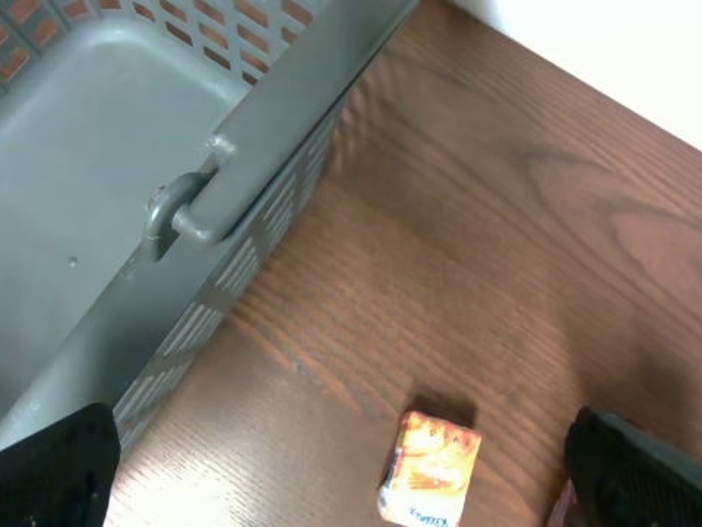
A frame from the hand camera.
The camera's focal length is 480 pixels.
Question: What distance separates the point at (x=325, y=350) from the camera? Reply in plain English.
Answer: Seen from the camera, the point at (x=325, y=350) lies at a depth of 0.367 metres.

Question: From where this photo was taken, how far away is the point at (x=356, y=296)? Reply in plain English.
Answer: The camera depth at the point at (x=356, y=296) is 0.377 metres.

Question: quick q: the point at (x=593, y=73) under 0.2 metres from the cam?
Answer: no

